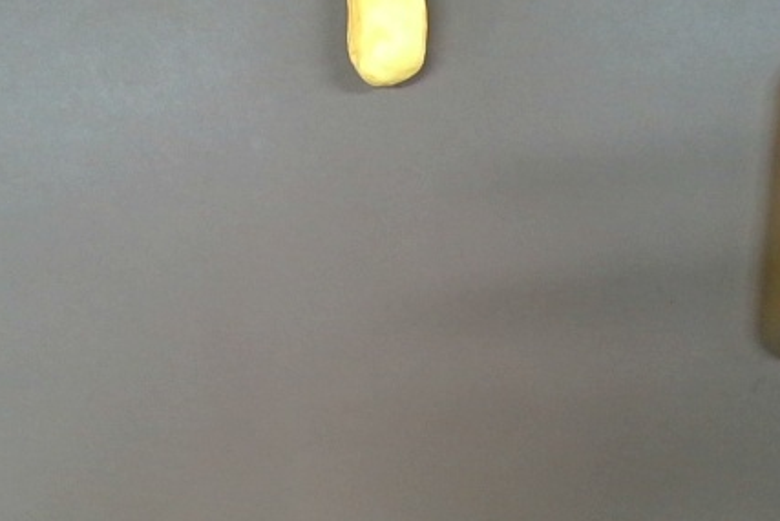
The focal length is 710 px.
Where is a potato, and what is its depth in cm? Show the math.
Position in the image: (386, 19)
Opposite edges: (345, 20), (429, 17)
Span in the image = sqrt((429 - 345)**2 + (20 - 17)**2) = 84 px
Physical span ~ 6.1 cm
Depth = focal length * physical span / span in the image = 710 * 6.1 / 84 = 51.6 cm
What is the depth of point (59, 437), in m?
0.651
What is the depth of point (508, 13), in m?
0.542
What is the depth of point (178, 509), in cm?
66.7
